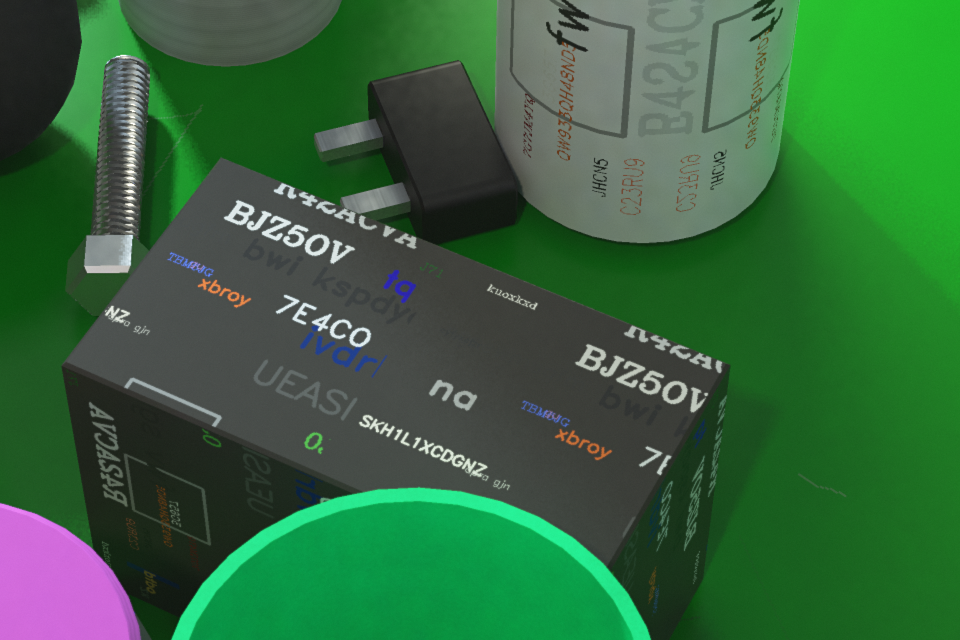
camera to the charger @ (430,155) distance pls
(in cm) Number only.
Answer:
69.4
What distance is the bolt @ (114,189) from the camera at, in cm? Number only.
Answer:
69.0
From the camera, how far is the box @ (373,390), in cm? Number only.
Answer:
57.2
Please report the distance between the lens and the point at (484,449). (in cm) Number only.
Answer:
56.3
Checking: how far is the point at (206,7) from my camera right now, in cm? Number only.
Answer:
71.9
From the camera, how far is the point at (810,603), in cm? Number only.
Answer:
63.7
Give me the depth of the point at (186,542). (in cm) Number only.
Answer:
60.5
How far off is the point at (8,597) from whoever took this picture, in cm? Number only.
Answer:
52.1
